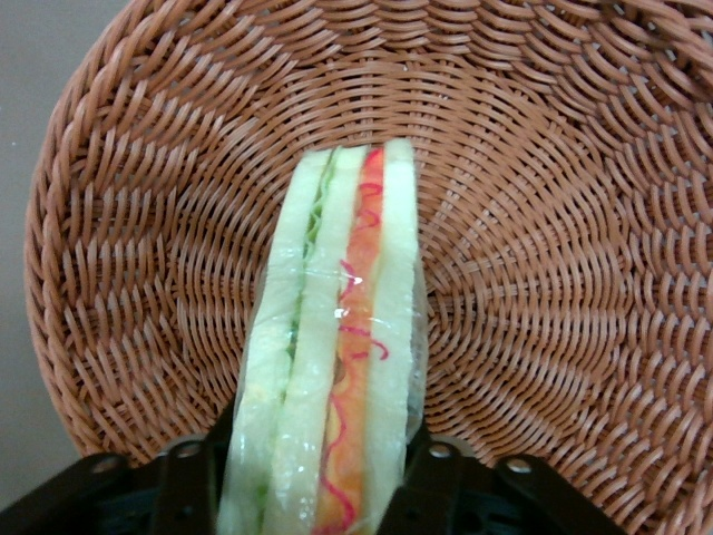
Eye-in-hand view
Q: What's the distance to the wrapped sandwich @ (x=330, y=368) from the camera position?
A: 11.7 cm
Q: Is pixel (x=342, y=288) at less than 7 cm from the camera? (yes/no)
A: No
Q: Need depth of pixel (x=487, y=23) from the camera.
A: 16.2 cm
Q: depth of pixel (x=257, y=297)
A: 13.8 cm
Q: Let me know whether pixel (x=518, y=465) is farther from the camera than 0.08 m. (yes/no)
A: Yes
